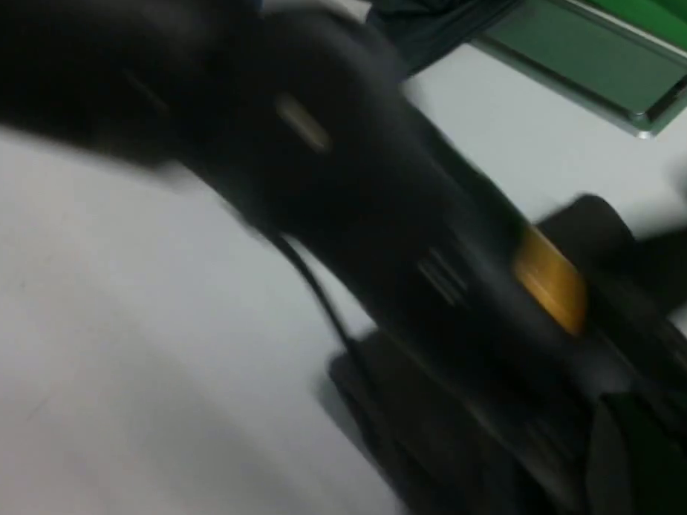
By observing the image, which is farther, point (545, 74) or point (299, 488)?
point (545, 74)

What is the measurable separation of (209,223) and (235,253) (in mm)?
38

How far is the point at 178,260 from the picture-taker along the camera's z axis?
0.532 m

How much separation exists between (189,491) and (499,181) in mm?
329

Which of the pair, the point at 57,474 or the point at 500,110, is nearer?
the point at 57,474

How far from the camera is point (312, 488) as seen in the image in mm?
428

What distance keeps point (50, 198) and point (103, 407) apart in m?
0.202

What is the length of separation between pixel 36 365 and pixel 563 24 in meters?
0.540

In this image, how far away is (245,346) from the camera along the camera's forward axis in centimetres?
48.6

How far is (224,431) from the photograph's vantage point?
45.5 centimetres

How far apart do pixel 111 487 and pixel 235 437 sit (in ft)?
0.273

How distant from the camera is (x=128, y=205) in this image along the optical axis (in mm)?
567

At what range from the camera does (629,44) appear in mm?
613

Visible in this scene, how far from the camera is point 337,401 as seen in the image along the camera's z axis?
1.490 ft

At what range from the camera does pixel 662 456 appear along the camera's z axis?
93mm

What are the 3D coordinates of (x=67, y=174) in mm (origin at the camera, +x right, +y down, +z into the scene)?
(-235, -71, 592)

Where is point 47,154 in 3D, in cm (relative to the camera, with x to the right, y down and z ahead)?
(-25.8, -9.0, 60.8)

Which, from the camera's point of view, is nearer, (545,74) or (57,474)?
(57,474)

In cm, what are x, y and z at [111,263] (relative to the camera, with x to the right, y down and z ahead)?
(-18.1, 0.4, 53.9)

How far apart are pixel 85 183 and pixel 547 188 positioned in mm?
385

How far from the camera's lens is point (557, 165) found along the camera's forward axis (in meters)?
0.552
